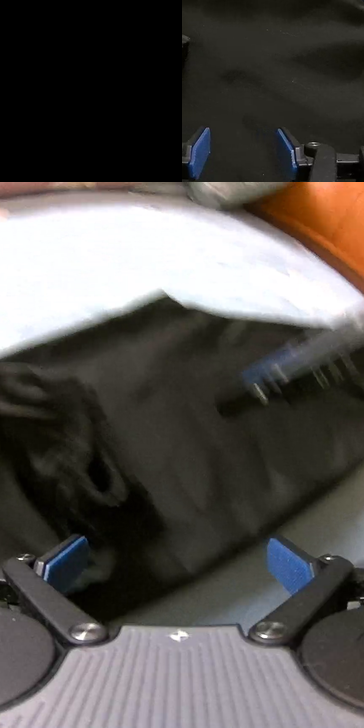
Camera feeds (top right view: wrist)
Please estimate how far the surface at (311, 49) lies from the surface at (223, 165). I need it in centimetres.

~12.4 centimetres

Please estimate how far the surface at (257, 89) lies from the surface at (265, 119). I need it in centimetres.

~2.6 centimetres

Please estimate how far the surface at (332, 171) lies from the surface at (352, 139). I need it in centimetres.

~12.5 centimetres

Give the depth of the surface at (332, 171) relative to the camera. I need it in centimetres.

~7.8 centimetres

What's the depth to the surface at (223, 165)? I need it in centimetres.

~19.6 centimetres

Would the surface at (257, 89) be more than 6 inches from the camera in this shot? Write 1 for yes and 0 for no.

1

